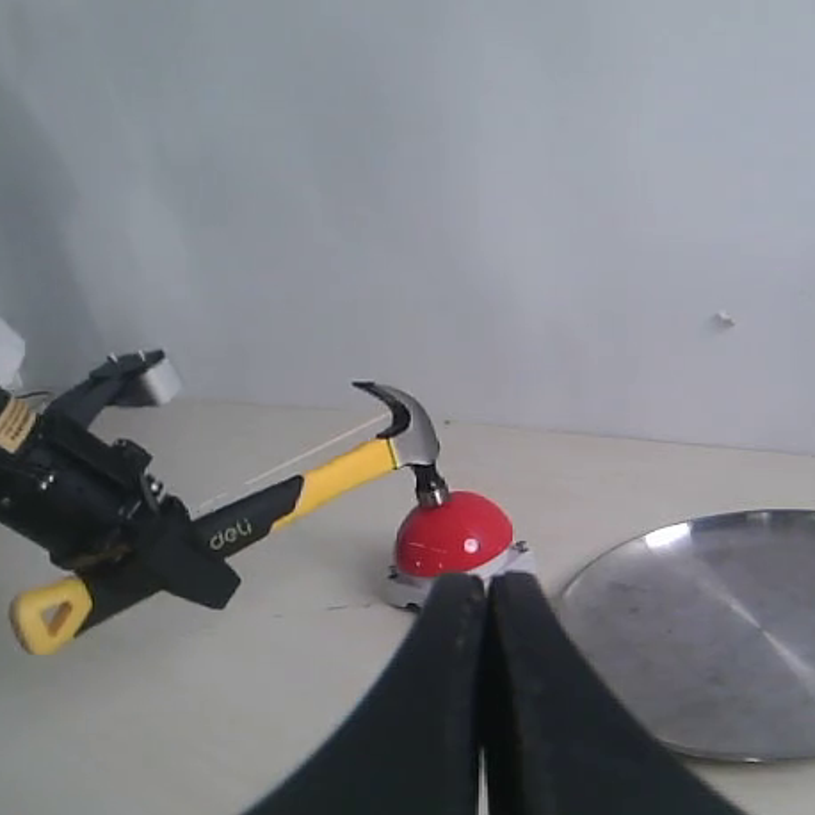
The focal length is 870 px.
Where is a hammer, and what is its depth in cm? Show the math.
Position in the image: (59, 613)
Endpoints: (10, 623), (433, 427)
Size in the image = √((433 - 10)² + (623 - 427)²) = 466 px
Actual size ≈ 28.8 cm
Distance = focal length · actual size / size in the image = 870 · 28.8 / 466 = 53.8 cm
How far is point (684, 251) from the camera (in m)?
0.775
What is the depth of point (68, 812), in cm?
52.2
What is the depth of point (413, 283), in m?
1.006
